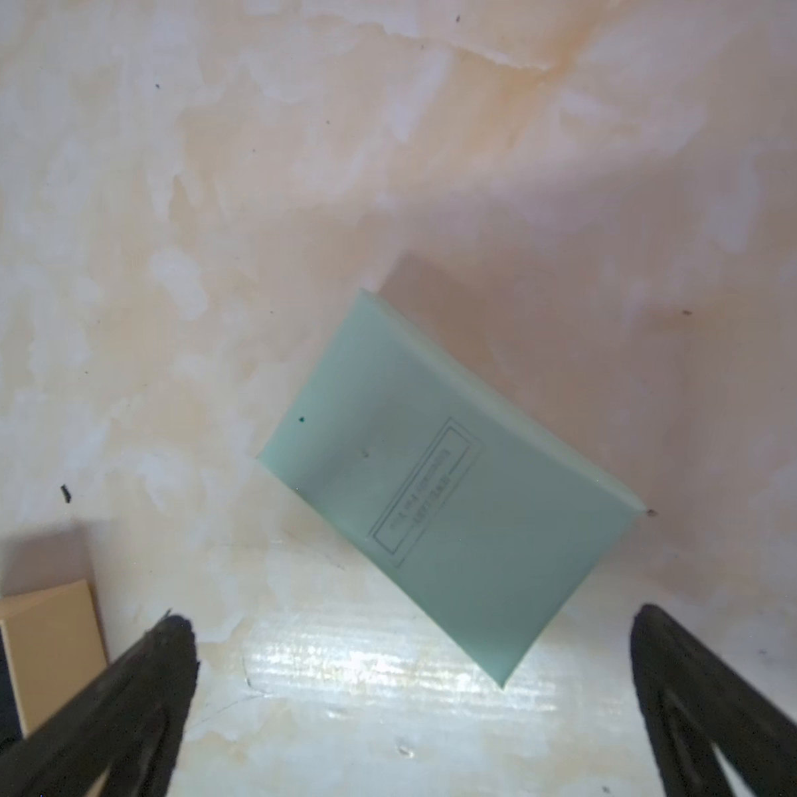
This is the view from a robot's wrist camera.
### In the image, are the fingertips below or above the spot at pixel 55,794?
The fingertips appear above the spot at pixel 55,794 in the image.

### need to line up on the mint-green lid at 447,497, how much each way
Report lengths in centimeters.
0.8 centimetres to the right and 0.8 centimetres up.

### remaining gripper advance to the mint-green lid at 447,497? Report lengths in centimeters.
Something like 3.3 centimetres.

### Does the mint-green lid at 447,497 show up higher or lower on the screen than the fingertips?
The mint-green lid at 447,497 is higher in the picture.

